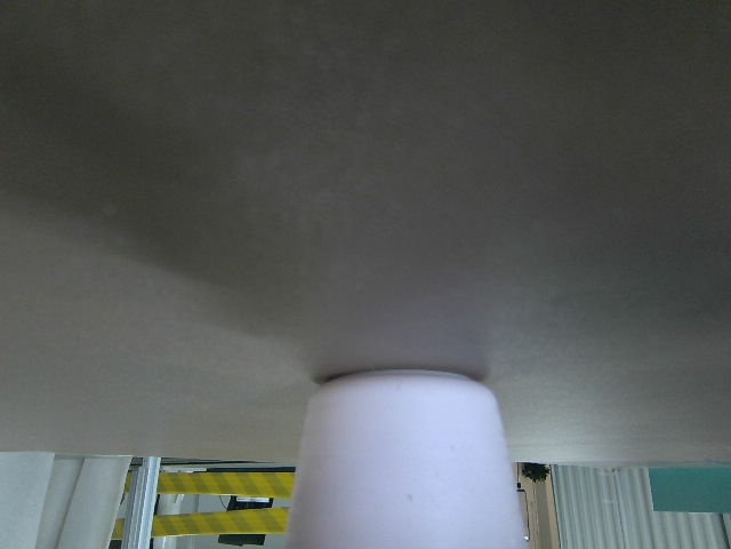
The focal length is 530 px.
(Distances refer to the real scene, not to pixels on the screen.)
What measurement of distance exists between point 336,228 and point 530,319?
0.053 m

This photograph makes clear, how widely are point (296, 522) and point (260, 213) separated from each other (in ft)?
0.345

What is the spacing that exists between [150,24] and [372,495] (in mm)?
116

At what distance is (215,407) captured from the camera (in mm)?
235

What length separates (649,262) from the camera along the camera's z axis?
0.251ft

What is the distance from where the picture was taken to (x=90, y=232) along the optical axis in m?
0.069

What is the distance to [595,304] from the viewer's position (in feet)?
0.309

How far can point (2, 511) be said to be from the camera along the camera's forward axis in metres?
0.997

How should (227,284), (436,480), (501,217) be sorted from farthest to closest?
(436,480), (227,284), (501,217)

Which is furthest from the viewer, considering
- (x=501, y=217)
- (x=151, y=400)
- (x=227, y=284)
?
(x=151, y=400)

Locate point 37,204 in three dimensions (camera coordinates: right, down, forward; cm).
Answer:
(-3.8, -0.9, 6.2)

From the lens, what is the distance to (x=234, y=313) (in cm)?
10.1

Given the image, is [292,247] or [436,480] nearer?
[292,247]

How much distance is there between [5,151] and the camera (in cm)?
5.2

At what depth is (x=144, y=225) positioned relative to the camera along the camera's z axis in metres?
0.067

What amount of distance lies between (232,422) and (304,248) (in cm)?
24.2

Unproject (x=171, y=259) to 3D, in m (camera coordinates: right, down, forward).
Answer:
(-0.028, -0.003, 0.077)

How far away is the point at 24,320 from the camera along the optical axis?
107 mm

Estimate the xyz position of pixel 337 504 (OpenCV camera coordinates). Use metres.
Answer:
(-0.007, 0.056, 0.131)

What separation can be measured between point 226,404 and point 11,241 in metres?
0.162

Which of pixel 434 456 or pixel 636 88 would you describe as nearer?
pixel 636 88

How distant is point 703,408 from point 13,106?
261 mm

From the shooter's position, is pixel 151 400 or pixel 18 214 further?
pixel 151 400
